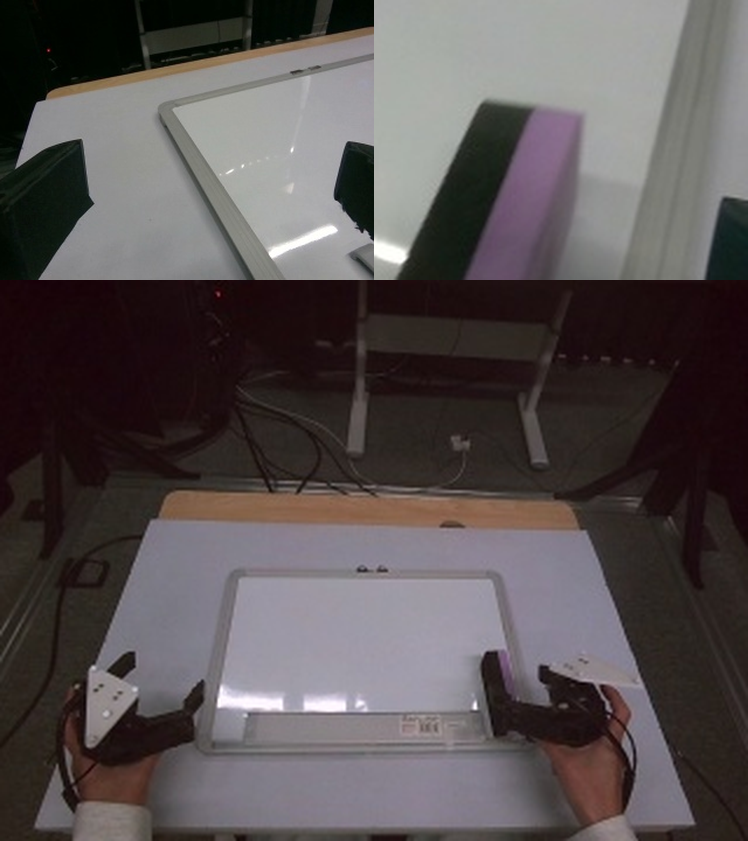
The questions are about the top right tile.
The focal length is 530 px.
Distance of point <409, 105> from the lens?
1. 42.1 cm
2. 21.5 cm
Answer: 2. 21.5 cm
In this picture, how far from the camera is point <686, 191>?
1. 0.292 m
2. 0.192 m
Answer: 2. 0.192 m
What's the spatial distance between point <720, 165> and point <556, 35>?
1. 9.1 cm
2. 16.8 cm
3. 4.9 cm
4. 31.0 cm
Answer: 1. 9.1 cm
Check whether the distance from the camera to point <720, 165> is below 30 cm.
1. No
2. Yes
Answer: 2. Yes
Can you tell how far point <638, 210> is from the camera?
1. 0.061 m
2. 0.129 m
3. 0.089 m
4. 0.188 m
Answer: 4. 0.188 m
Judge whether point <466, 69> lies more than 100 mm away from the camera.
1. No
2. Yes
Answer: 2. Yes
